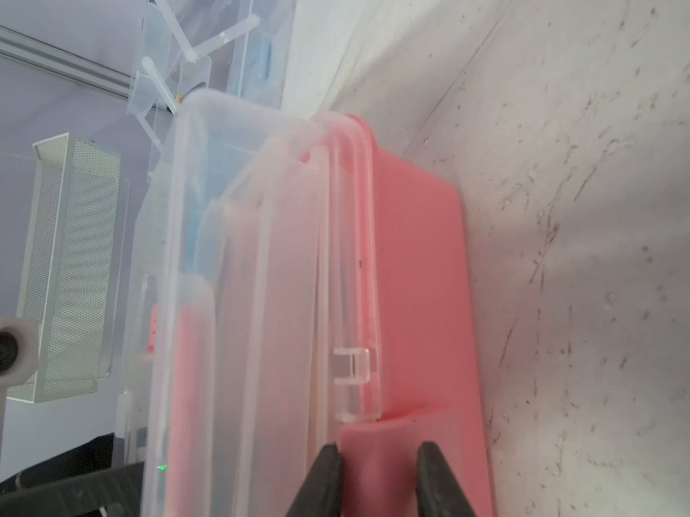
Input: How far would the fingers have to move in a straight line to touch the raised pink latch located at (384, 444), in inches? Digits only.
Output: 0.4
